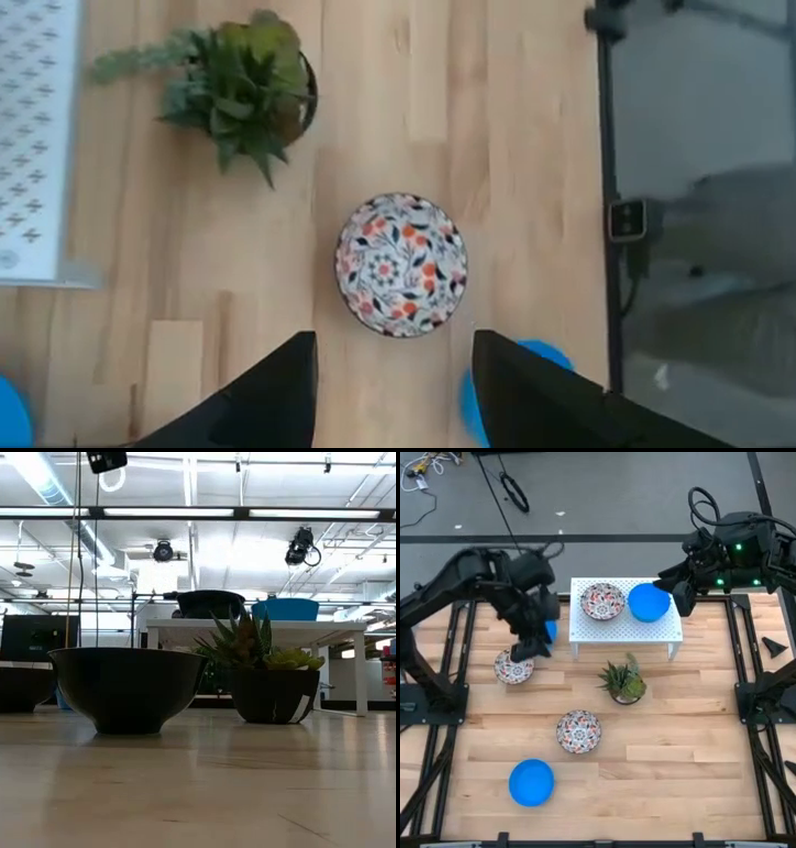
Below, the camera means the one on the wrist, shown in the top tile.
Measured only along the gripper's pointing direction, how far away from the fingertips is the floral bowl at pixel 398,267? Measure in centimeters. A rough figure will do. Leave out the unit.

33

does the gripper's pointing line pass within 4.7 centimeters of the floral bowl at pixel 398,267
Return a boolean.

false

